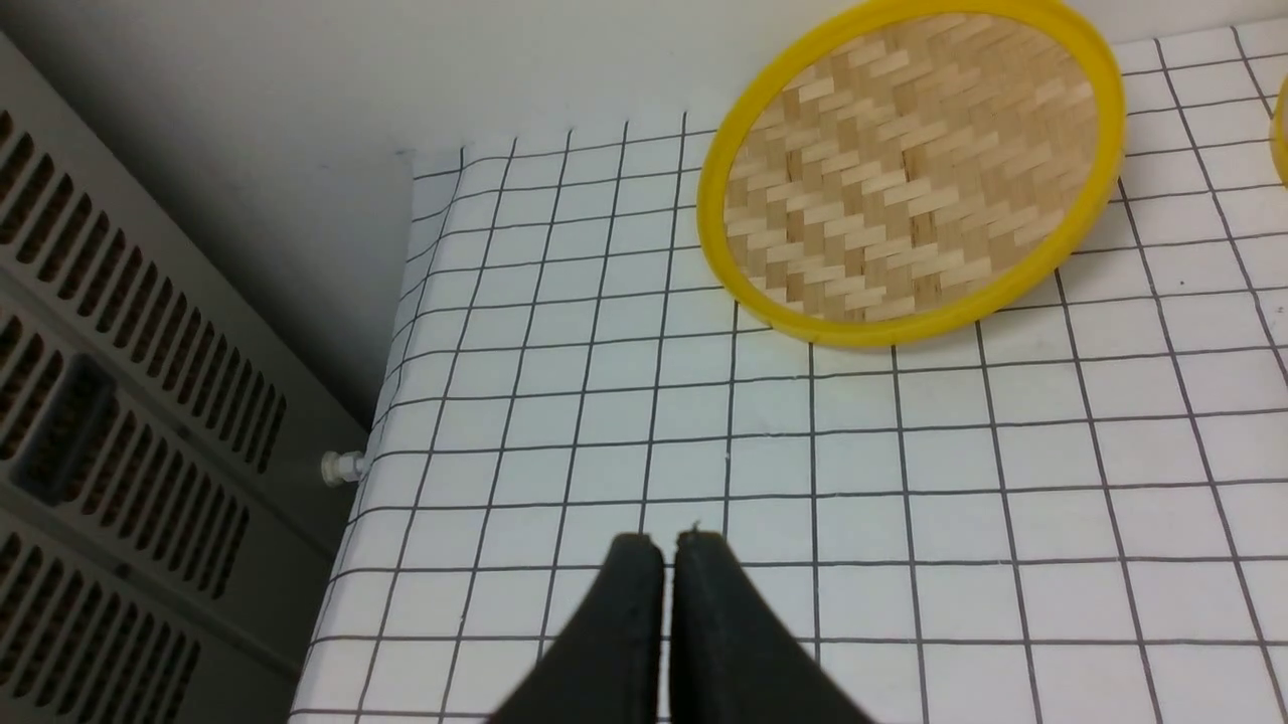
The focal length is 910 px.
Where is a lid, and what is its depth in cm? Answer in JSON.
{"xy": [911, 170], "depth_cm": 58.9}
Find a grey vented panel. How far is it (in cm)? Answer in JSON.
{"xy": [120, 402], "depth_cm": 60.8}
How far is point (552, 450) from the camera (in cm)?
55.8
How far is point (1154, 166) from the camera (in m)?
0.573
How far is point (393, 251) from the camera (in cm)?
87.7
